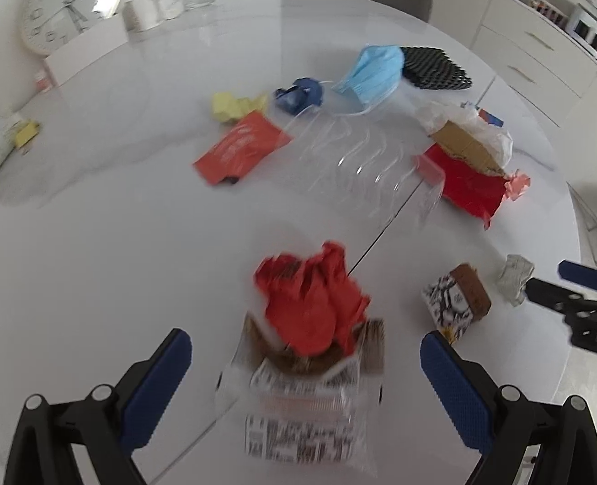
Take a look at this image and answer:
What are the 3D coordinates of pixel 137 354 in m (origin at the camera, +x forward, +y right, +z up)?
(0.166, -0.116, -0.079)

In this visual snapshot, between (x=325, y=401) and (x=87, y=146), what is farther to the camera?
(x=87, y=146)

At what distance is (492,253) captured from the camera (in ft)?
0.70

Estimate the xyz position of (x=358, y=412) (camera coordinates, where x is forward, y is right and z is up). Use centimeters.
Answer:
(13.1, 3.3, -9.2)

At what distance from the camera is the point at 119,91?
316mm

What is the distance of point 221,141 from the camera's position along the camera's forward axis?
229mm

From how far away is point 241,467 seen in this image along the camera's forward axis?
0.14 meters

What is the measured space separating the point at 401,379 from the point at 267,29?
0.55 meters

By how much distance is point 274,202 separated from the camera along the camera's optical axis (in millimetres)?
226

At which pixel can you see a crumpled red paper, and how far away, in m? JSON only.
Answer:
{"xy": [310, 299], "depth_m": 0.154}

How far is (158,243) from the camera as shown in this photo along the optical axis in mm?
206

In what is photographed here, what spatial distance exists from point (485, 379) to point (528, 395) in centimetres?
18.4

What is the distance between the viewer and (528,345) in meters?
0.17

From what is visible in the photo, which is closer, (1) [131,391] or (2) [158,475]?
(1) [131,391]

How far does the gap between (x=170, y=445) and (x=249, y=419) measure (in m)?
0.08

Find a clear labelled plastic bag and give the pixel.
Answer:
[306, 418]

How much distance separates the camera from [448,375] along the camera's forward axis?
0.267ft

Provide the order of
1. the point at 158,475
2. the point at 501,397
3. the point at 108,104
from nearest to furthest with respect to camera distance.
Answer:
1. the point at 501,397
2. the point at 158,475
3. the point at 108,104

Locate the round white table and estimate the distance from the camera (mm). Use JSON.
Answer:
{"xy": [82, 258], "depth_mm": 197}

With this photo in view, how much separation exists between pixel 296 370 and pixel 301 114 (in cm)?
24.7
